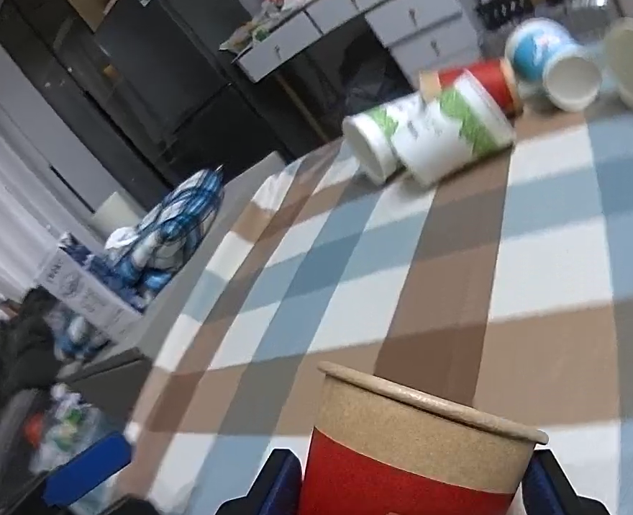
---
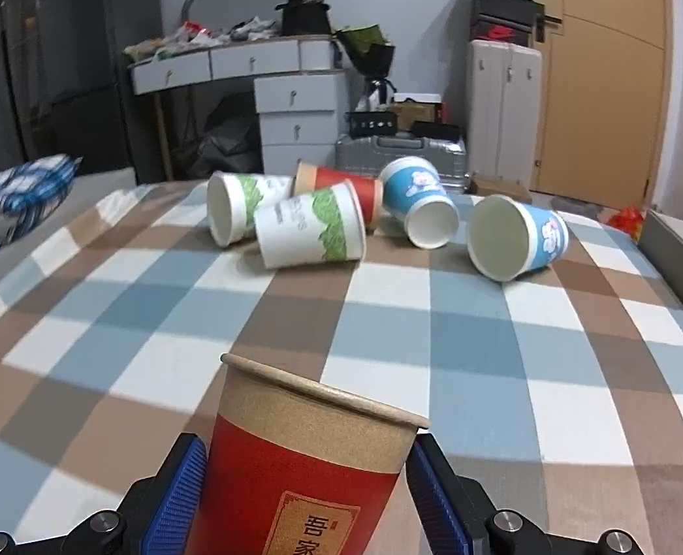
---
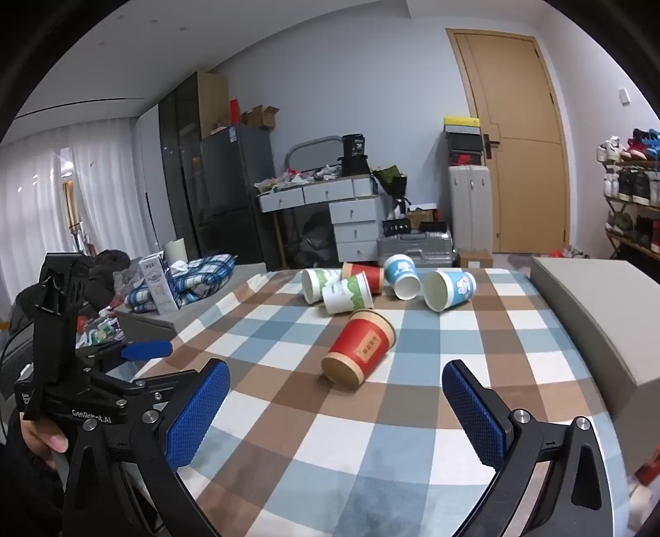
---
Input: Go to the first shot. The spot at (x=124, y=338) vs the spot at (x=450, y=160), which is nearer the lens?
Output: The spot at (x=450, y=160) is closer to the camera.
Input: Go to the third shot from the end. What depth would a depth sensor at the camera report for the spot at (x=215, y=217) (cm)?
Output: 56.8 cm or so.
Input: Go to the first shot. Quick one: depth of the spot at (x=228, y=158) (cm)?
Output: Estimated at 227.9 cm.
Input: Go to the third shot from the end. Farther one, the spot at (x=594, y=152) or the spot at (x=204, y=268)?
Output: The spot at (x=204, y=268) is further.
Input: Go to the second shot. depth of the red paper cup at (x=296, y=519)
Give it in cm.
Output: About 8.5 cm from the camera.
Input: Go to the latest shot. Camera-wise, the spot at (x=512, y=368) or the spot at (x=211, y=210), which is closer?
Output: It looks like the spot at (x=512, y=368) is nearer.
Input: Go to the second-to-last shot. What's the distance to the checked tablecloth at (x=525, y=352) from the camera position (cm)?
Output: I'd estimate 25.3 cm.
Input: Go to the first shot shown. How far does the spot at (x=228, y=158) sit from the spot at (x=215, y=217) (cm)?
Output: Close to 180.7 cm.
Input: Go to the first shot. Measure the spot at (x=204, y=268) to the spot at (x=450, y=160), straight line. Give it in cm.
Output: It's about 29.9 cm.
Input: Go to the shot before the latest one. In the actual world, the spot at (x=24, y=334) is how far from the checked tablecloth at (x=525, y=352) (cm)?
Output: 39.4 cm
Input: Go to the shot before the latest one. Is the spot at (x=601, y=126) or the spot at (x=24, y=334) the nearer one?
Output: It looks like the spot at (x=24, y=334) is nearer.
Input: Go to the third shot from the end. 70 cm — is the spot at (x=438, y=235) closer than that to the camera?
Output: yep
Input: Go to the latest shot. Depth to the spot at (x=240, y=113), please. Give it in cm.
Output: Its depth is about 212.5 cm.
